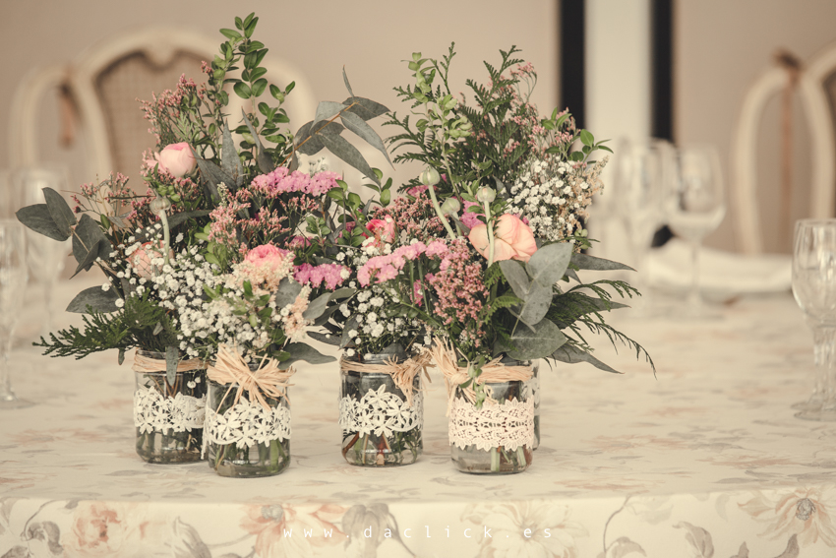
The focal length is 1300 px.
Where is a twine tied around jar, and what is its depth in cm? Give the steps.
Location: (464, 373)
Endpoints: (436, 364), (529, 379)
Size in the image = sqrt((529 - 436)^2 + (379 - 364)^2) = 94 px
Actual size ≈ 7.3 cm
Depth = focal length * actual size / size in the image = 1300 * 7.3 / 94 = 101.0 cm
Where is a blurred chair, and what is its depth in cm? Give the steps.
Location: (118, 94)
Endpoints: (12, 121), (292, 65)
Size in the image = sqrt((292 - 12)^2 + (121 - 65)^2) = 286 px
Actual size ≈ 56.0 cm
Depth = focal length * actual size / size in the image = 1300 * 56.0 / 286 = 254.5 cm
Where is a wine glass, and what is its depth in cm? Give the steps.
Location: (640, 208)
Endpoints: (638, 145), (644, 314)
Size in the image = sqrt((644 - 638)^2 + (314 - 145)^2) = 169 px
Actual size ≈ 22.1 cm
Depth = focal length * actual size / size in the image = 1300 * 22.1 / 169 = 170.0 cm
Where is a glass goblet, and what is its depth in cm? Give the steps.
Location: (694, 209)
Endpoints: (692, 315), (698, 146)
Size in the image = sqrt((698 - 692)^2 + (315 - 146)^2) = 169 px
Actual size ≈ 21.6 cm
Depth = focal length * actual size / size in the image = 1300 * 21.6 / 169 = 166.2 cm
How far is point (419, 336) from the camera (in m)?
1.031
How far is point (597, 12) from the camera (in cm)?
332.3
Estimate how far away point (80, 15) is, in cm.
335.0
